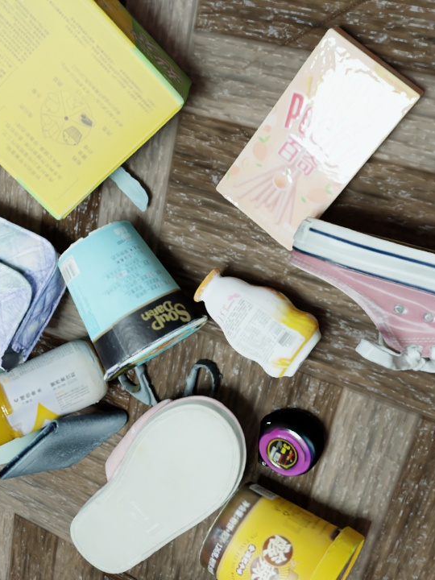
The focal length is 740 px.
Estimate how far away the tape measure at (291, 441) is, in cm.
67.4
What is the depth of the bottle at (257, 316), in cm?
63.8
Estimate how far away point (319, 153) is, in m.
0.572
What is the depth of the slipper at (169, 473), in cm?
75.1
